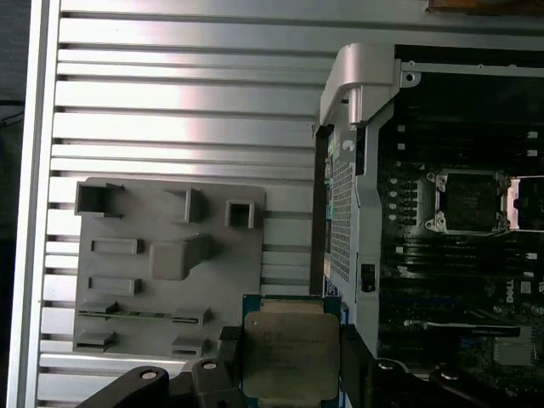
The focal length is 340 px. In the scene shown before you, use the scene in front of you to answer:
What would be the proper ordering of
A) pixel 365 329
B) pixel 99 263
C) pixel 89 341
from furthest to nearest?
pixel 99 263 → pixel 89 341 → pixel 365 329

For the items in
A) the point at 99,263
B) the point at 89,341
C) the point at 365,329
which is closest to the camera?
the point at 365,329

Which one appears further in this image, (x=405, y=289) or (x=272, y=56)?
(x=272, y=56)

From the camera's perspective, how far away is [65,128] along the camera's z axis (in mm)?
414

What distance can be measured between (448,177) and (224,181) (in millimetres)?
261

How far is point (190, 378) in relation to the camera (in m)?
0.110

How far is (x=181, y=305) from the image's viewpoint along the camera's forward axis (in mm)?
398

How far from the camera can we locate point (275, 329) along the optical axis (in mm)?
149

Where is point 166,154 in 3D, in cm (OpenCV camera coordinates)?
(-12.7, -6.5, 41.2)

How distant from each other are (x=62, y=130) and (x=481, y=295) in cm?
53.7

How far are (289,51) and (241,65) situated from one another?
61mm

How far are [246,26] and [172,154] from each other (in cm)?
18.3

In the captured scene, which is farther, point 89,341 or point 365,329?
point 89,341

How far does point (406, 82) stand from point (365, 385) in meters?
0.210

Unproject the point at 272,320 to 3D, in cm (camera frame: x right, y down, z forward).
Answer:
(0.1, 5.0, 15.0)

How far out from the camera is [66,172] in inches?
16.37

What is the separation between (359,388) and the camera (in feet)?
0.373

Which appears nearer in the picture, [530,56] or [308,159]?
[530,56]

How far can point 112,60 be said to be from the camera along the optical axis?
417 mm

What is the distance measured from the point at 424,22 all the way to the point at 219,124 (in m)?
0.284

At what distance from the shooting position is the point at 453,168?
386 millimetres

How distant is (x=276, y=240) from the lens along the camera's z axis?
0.408 metres

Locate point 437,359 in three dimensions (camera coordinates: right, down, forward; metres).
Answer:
(0.188, 0.171, 0.375)
